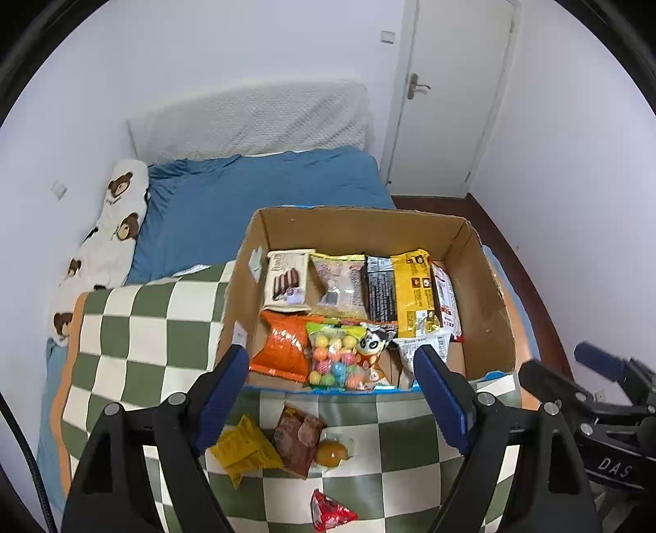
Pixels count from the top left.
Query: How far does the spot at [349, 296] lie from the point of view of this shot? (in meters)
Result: In camera coordinates, the spot at [349, 296] has a depth of 0.34 m.
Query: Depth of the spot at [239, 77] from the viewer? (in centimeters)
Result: The distance from the camera to the spot at [239, 77] is 100 cm.
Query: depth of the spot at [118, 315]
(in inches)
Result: Measured from the camera, the spot at [118, 315] is 12 in away.
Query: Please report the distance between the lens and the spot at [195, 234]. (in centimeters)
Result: In camera coordinates, the spot at [195, 234] has a depth of 93 cm.
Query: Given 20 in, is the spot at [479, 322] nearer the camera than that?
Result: Yes.
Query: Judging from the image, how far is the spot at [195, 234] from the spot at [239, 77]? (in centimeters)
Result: The direct distance between the spot at [195, 234] and the spot at [239, 77] works out to 93 cm.
